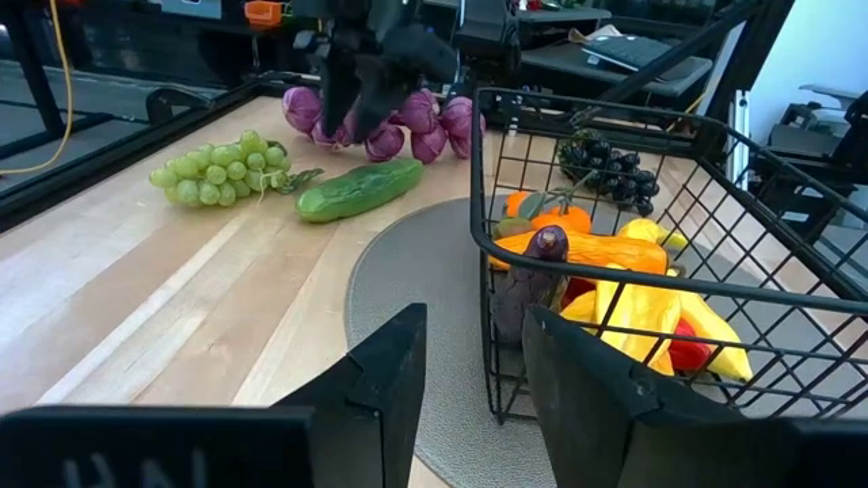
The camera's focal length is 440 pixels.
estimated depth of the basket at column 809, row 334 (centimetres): 34.4
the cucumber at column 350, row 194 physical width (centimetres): 4.2
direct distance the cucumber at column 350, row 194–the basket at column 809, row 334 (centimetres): 40.5
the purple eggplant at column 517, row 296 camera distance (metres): 0.264
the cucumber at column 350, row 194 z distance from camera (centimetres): 42.5
